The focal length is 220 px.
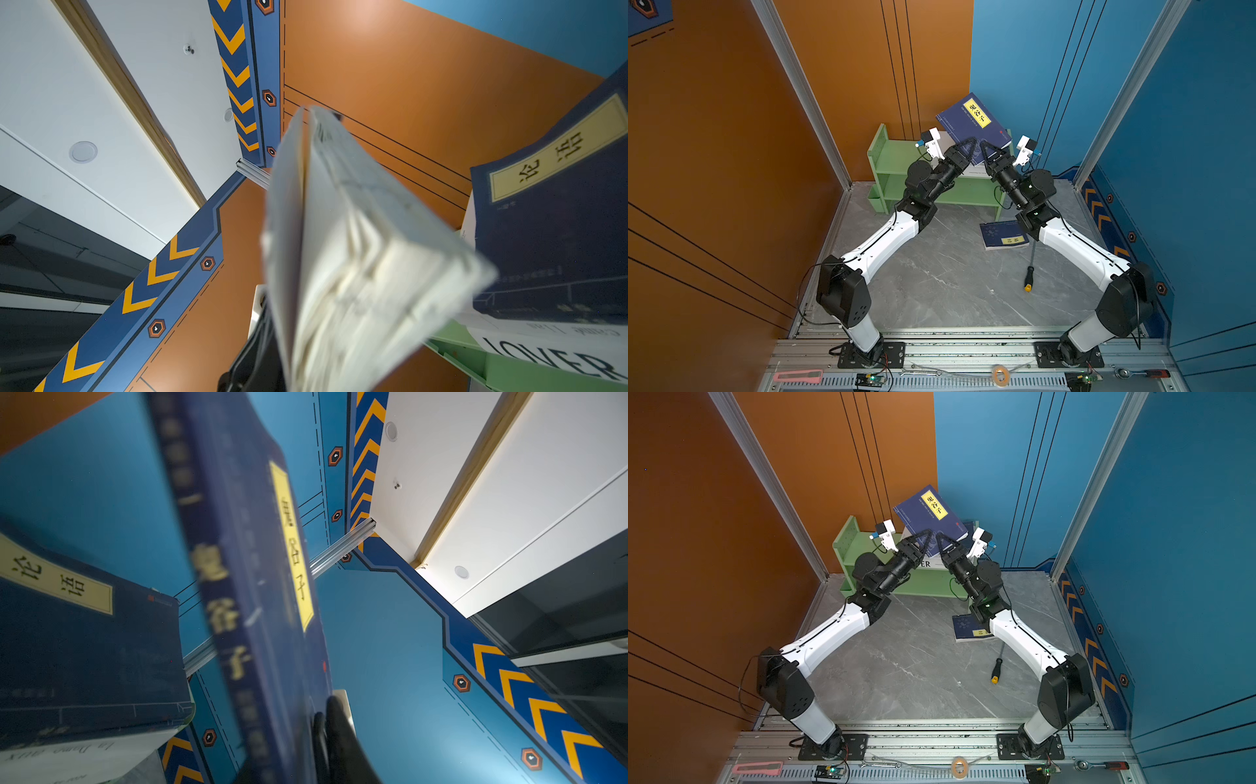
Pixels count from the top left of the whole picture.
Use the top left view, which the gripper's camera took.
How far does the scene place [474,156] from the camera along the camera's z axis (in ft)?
1.268

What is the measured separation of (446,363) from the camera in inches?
25.25

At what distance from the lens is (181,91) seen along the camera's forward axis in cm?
171.3

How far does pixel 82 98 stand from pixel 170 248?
1.153 meters

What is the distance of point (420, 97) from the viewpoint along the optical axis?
368 mm

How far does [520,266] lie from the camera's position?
14.9cm

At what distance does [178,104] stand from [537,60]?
79.21 inches

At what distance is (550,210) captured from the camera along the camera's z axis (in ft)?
0.474

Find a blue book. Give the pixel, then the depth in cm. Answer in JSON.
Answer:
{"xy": [550, 238], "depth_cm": 13.8}

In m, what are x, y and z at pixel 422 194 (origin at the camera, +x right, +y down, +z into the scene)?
(0.271, 0.010, 0.511)

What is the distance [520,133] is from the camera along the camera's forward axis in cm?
32.7

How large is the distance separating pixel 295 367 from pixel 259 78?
570mm

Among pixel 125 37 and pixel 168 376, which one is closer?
pixel 168 376

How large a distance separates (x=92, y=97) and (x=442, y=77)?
173.1 cm

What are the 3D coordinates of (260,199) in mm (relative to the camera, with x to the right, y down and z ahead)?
(-176, 32, 837)

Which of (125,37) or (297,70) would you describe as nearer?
(297,70)

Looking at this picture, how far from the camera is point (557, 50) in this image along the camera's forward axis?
0.253m

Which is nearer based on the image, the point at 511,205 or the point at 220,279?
the point at 511,205
